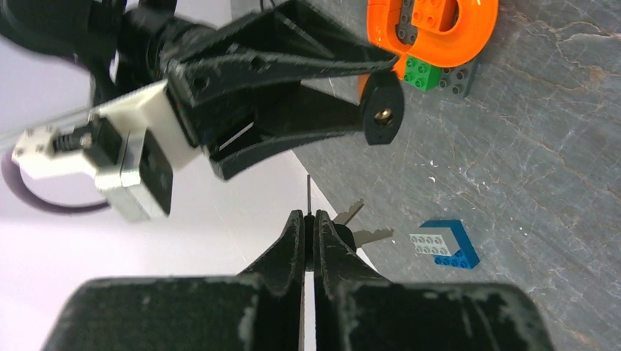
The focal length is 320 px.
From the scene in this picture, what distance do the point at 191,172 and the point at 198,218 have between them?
0.395 ft

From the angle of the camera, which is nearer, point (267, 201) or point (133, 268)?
point (133, 268)

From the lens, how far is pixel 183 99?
0.559 ft

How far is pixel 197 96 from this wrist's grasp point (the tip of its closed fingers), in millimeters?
87

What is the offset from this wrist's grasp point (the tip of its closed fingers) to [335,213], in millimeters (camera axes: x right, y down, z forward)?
(49, 70, 617)

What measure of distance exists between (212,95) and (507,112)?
26.7 centimetres

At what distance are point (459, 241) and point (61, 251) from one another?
759 mm

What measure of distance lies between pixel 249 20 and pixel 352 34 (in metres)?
0.06

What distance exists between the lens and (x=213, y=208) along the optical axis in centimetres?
75.0

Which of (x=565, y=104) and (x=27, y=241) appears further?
(x=27, y=241)

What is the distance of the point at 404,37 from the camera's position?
338mm

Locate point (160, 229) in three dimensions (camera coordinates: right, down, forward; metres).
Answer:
(-0.347, 0.120, 0.707)

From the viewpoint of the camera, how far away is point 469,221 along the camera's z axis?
402 mm

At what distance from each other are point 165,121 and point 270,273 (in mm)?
143

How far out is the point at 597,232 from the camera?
0.28 m

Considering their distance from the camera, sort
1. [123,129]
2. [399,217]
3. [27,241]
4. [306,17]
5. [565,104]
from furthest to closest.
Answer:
[27,241] → [399,217] → [565,104] → [306,17] → [123,129]

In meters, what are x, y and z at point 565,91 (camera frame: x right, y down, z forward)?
(0.198, -0.067, 0.248)

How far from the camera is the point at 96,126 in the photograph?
0.16 metres

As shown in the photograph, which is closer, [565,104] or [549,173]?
[565,104]

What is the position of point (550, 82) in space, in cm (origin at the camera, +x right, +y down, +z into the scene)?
(19.0, -7.7, 25.4)

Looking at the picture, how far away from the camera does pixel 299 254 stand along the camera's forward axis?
9.3 centimetres

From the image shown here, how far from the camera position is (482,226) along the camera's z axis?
0.39m

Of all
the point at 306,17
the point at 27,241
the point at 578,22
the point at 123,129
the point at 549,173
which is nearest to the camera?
the point at 123,129

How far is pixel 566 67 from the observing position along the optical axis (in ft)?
0.79

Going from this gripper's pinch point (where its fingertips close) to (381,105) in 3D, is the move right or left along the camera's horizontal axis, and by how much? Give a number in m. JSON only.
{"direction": "right", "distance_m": 0.040}

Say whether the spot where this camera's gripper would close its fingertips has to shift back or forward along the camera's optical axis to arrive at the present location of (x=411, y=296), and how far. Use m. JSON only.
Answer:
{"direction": "back", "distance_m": 0.117}

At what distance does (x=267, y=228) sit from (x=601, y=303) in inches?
23.26
